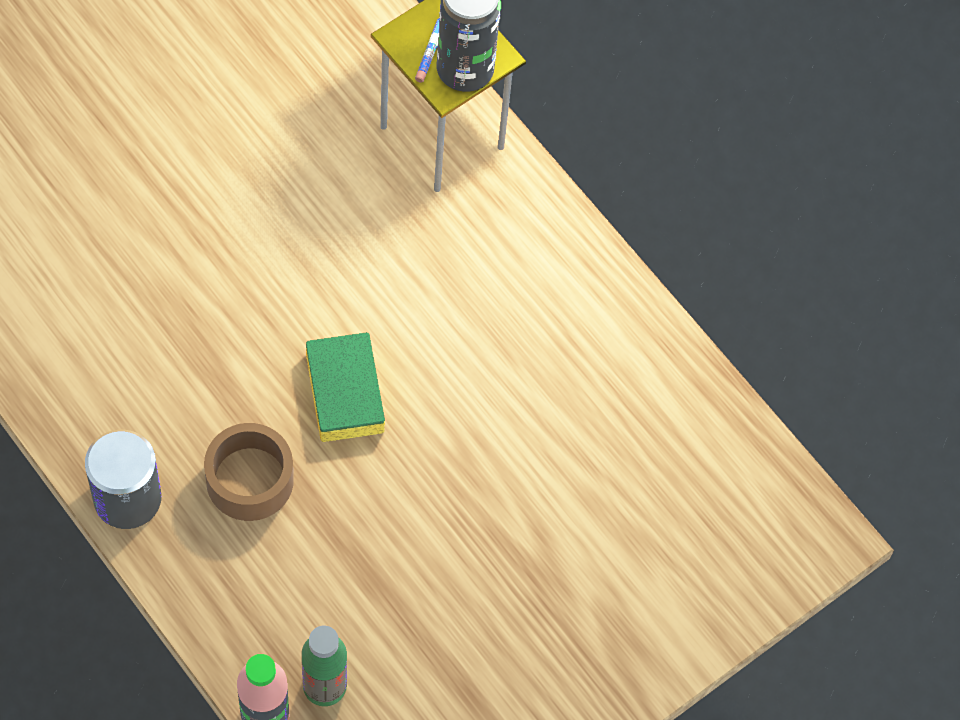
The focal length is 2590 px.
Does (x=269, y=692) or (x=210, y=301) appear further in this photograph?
(x=210, y=301)

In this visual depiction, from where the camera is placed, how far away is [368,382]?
286.3 centimetres

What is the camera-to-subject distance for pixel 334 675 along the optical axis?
2.65 m

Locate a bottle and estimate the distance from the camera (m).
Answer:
[324, 667], 2.635 m

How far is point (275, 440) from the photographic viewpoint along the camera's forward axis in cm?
281.3

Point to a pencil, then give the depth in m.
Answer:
[428,54], 2.841 m

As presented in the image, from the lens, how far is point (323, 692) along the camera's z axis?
8.842 feet

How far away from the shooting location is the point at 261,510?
2802 mm

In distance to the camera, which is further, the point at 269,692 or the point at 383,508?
the point at 383,508

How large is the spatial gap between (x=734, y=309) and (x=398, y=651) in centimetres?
127.1

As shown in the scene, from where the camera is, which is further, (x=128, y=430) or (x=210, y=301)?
(x=210, y=301)

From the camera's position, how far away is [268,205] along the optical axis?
9.806 ft

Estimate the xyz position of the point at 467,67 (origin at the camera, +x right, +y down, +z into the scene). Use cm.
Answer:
(-1.3, -31.4, 278.2)

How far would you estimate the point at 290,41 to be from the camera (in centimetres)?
308.3

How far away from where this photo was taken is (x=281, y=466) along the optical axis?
2.85 meters

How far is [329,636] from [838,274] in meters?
1.53

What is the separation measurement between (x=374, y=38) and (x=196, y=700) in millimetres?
1138

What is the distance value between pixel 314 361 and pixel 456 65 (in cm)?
36.6

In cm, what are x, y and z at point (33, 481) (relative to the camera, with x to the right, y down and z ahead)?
(-64.1, 17.4, 371.5)
